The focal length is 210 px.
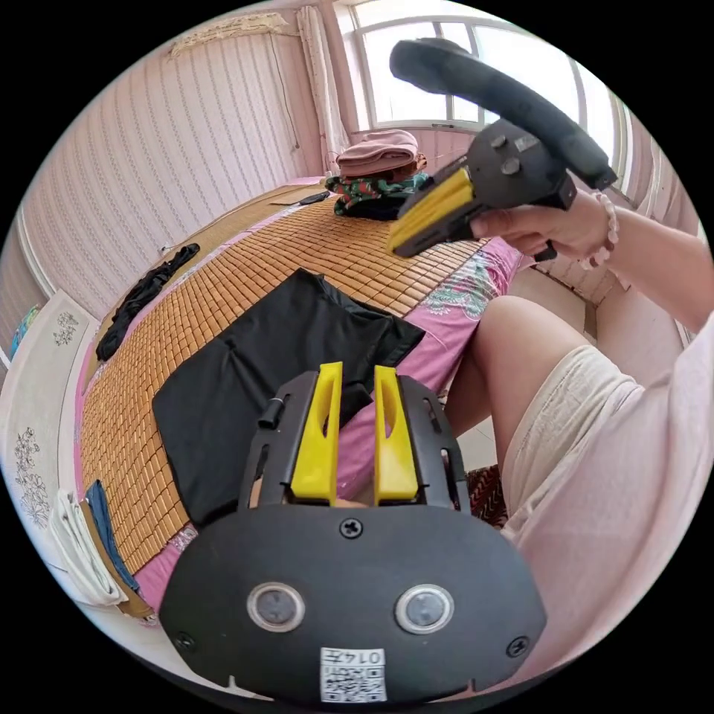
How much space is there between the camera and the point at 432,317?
0.45 m

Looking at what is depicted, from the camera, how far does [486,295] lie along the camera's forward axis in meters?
0.50

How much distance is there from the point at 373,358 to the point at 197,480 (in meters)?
0.42

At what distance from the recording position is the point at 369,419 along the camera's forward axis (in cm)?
36.2

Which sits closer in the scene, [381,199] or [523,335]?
[523,335]

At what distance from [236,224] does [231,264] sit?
0.78 m

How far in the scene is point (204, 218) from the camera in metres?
1.43

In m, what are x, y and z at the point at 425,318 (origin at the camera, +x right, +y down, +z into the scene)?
(0.143, -0.100, 0.448)

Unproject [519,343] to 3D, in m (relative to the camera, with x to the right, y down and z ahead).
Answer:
(0.300, -0.038, 0.328)

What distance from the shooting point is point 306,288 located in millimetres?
526

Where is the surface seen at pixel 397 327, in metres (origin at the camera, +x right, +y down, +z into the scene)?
(0.076, -0.075, 0.428)

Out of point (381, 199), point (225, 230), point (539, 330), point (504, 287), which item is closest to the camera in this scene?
point (539, 330)

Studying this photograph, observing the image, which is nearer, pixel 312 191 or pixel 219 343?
pixel 219 343

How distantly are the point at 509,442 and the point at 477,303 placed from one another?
359mm

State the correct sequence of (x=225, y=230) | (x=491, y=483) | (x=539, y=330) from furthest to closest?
(x=225, y=230)
(x=491, y=483)
(x=539, y=330)

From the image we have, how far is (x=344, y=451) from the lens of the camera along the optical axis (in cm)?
34.4

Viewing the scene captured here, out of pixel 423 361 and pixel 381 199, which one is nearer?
pixel 423 361

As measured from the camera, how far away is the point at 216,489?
0.942 feet

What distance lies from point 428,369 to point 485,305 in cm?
27.7

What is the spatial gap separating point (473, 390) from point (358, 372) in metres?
0.39

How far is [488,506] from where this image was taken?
1.094 feet

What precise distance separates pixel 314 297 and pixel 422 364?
1.009 ft

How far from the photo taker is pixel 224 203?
1.49 m
